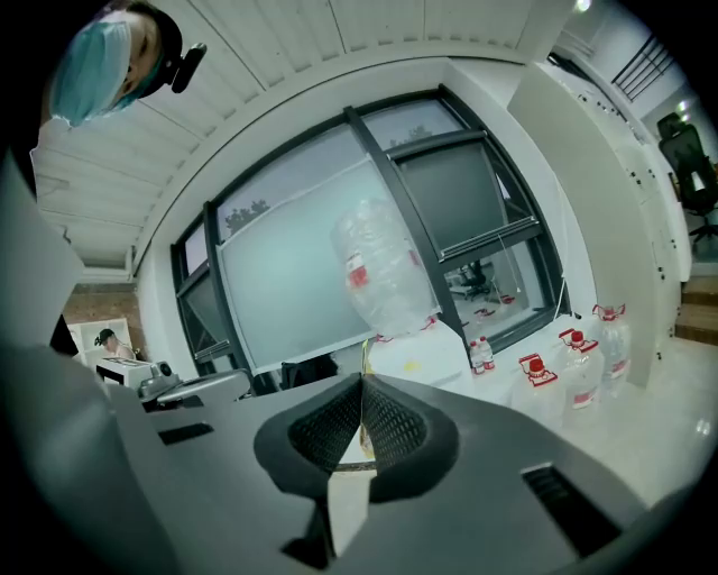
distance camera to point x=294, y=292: 50.1 in
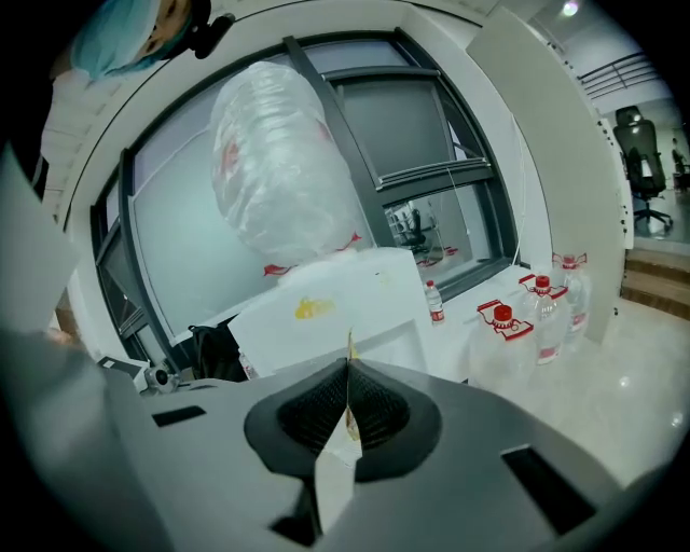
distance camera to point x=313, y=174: 8.0 in
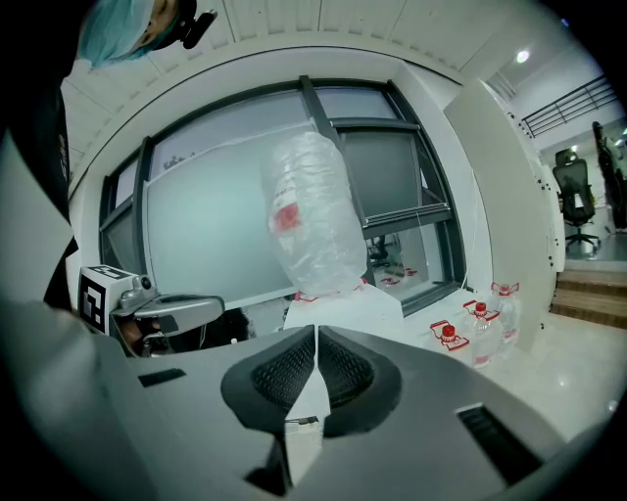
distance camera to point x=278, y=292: 38.6 in
